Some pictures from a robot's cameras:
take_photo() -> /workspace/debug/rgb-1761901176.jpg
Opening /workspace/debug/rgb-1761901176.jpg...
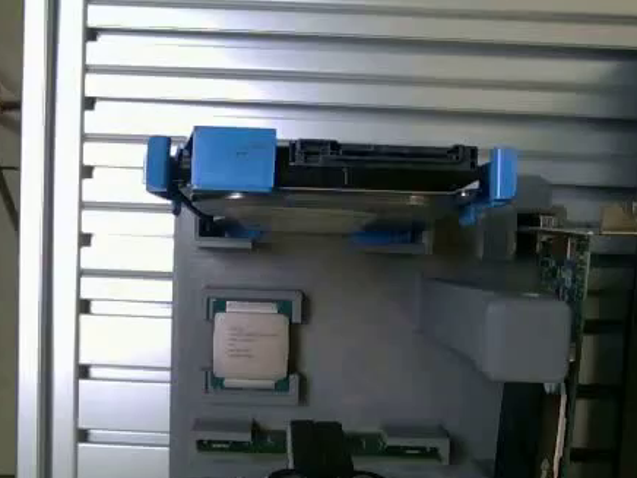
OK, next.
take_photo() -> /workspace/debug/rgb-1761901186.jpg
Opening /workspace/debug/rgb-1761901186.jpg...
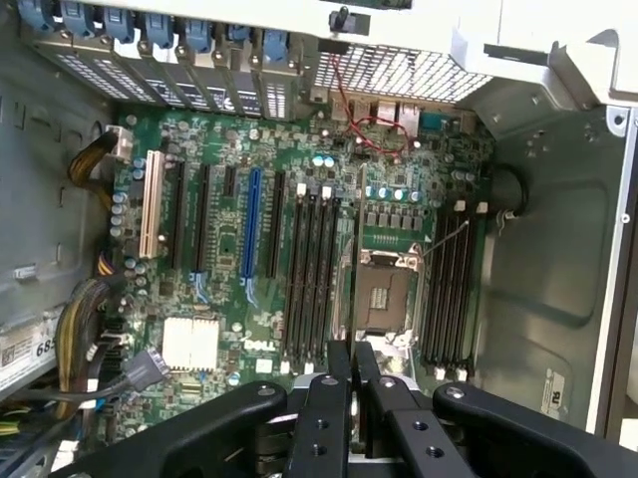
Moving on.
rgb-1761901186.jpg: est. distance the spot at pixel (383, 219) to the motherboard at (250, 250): 11.7 centimeters.
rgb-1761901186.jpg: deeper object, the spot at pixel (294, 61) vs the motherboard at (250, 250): The motherboard at (250, 250).
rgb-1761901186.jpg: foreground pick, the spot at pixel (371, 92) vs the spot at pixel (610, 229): The spot at pixel (610, 229).
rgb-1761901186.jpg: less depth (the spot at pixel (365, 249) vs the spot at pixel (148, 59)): The spot at pixel (148, 59).
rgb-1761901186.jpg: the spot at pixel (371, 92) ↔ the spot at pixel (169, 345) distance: 26.4 centimeters.
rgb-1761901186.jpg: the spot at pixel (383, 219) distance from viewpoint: 34.0 centimeters.
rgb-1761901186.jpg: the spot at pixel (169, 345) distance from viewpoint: 33.0 centimeters.
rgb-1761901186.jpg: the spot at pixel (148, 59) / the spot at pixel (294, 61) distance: 8.6 centimeters.
